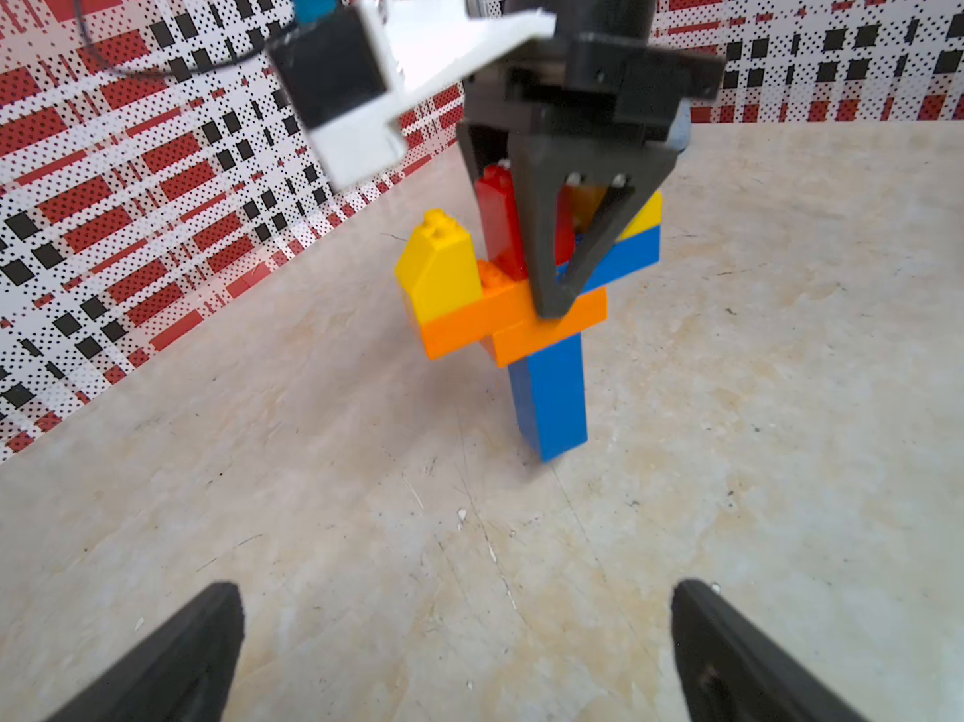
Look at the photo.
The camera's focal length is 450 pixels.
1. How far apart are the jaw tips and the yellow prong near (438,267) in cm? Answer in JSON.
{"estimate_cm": 12.4}
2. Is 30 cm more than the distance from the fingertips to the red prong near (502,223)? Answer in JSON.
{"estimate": true}
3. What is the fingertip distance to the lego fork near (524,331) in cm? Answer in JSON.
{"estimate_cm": 13.8}
